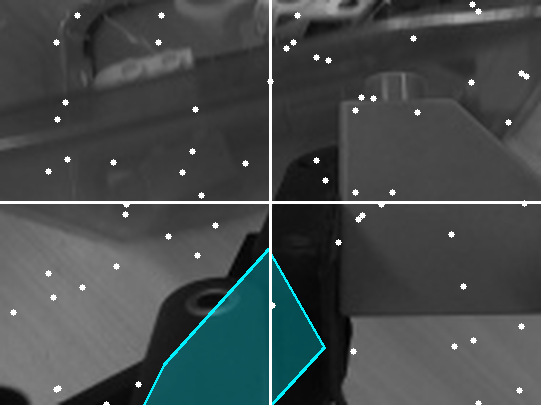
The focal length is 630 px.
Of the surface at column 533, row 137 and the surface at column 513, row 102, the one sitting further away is the surface at column 533, row 137.
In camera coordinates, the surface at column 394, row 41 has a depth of 132 millimetres.
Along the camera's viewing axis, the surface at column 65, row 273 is 271 millimetres out.
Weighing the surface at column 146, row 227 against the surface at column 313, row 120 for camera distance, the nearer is the surface at column 313, row 120.
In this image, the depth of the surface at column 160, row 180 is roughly 203 millimetres.
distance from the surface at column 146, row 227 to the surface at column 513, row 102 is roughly 143 millimetres
